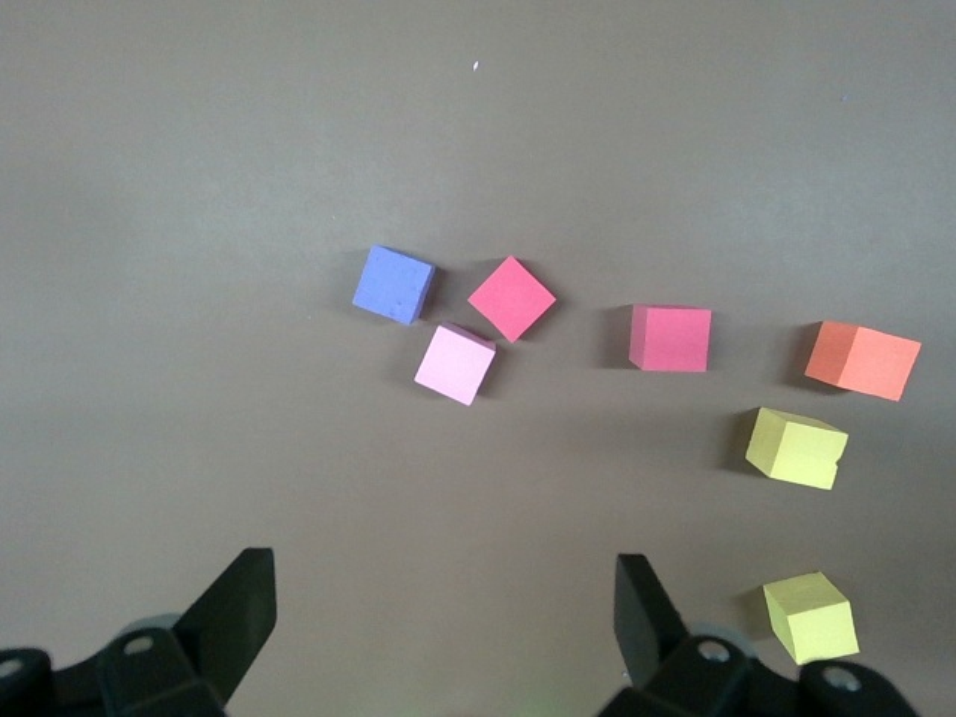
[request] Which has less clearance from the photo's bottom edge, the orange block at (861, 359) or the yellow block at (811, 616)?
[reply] the yellow block
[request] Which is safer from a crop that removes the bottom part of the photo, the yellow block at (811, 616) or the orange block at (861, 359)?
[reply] the orange block
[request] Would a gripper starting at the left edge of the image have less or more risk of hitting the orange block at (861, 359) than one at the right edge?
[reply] less
